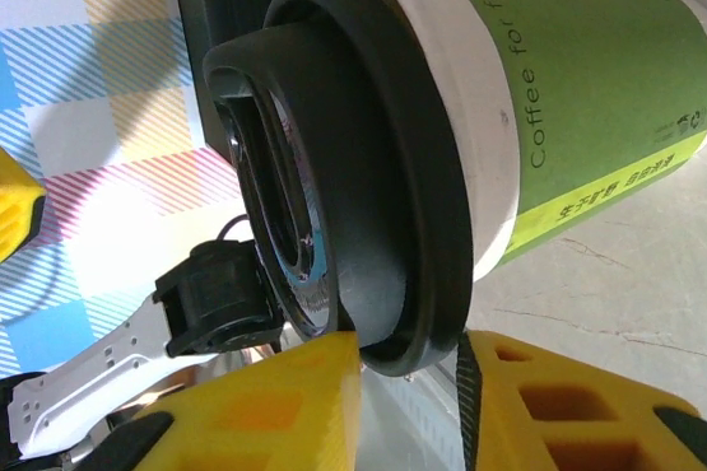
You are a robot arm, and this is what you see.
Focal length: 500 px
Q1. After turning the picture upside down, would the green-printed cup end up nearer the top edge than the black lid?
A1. no

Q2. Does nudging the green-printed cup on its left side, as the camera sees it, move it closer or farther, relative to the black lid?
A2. farther

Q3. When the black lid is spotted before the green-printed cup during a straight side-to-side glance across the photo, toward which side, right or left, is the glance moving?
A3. right

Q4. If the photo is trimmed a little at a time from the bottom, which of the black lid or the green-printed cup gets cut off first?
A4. the black lid

